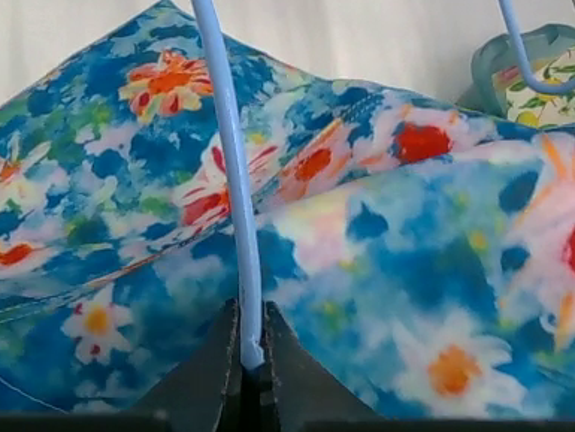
Estimate depth: point (112, 68).
Around 24.9 cm
How far from point (302, 365) is point (529, 41)?
Around 62.6 cm
How far is point (369, 275) from point (144, 355)?
Around 6.4 cm
What distance separates point (160, 32) from the camera?
Around 25.5 cm
What distance is point (302, 365) from the camera at?
Around 9.7 cm
Give the 3D distance separating point (160, 32) and point (475, 210).
Around 16.2 cm
What depth does the camera see point (369, 275) at?
Around 15.7 cm
